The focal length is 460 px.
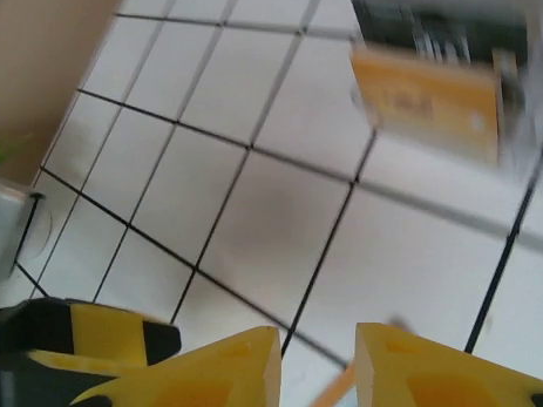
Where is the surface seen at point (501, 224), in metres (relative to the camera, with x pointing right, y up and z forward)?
(0.118, -0.011, 0.229)

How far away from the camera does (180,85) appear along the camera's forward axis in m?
0.43

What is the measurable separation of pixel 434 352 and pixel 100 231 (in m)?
0.41

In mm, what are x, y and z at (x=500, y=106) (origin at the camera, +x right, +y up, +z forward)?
(106, 45, 204)

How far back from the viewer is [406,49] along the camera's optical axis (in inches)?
9.05

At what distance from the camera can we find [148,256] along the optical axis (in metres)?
0.39

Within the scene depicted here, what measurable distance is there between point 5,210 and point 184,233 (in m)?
0.18

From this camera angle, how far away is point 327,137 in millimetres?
313

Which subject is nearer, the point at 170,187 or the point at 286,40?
the point at 286,40

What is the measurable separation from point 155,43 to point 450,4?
35.6cm

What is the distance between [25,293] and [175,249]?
21.7cm

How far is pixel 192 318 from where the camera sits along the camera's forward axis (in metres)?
0.34

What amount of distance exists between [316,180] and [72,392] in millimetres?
195

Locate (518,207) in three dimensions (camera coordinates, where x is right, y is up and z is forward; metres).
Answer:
(0.126, -0.002, 0.226)

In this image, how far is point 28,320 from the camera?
24.8 centimetres

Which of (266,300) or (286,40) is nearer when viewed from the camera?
(266,300)

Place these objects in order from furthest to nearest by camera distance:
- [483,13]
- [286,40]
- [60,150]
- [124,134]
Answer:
[60,150] → [124,134] → [286,40] → [483,13]

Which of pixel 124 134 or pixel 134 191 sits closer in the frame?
pixel 134 191

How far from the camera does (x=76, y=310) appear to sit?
10.33 inches

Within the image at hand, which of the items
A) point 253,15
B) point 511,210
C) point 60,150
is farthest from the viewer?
point 60,150

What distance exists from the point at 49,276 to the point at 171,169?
18.0 centimetres

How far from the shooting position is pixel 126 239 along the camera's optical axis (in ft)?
1.37

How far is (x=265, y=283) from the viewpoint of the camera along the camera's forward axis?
31.2 centimetres
